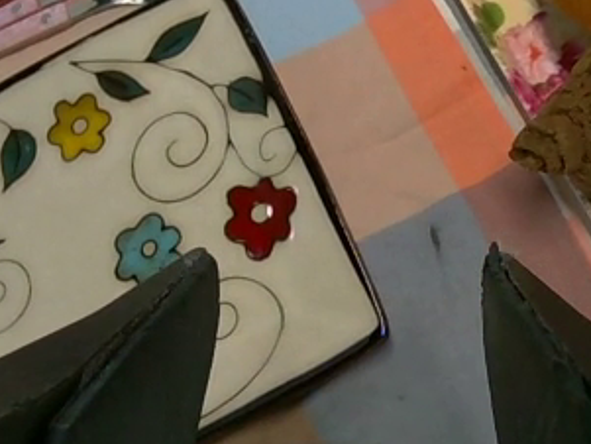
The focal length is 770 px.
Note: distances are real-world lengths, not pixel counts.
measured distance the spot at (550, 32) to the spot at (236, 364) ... 21 cm
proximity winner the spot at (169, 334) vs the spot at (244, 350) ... the spot at (169, 334)
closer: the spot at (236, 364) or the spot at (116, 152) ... the spot at (236, 364)
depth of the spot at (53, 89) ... 41 cm
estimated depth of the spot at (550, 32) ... 35 cm
